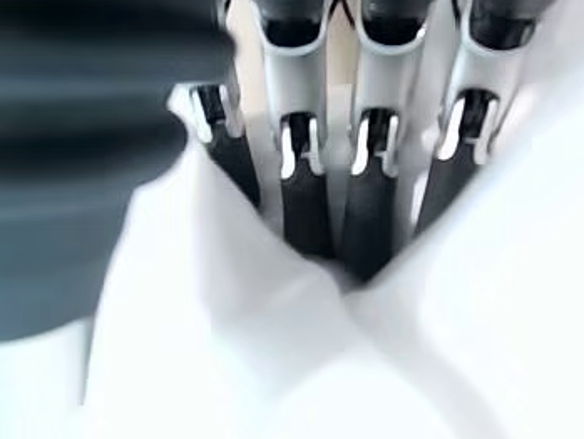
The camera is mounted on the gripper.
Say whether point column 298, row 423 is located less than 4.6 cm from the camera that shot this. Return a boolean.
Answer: false
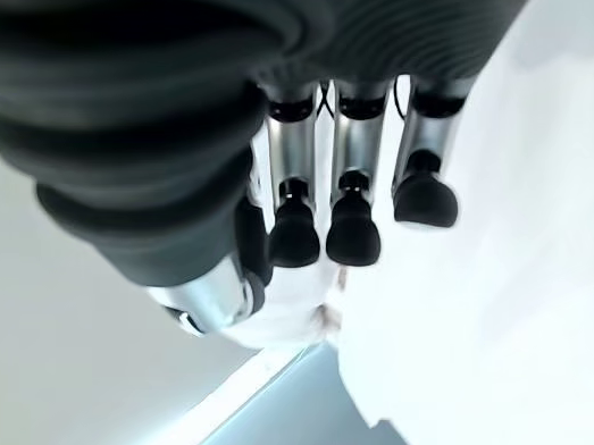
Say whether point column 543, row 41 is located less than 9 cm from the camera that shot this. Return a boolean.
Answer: false
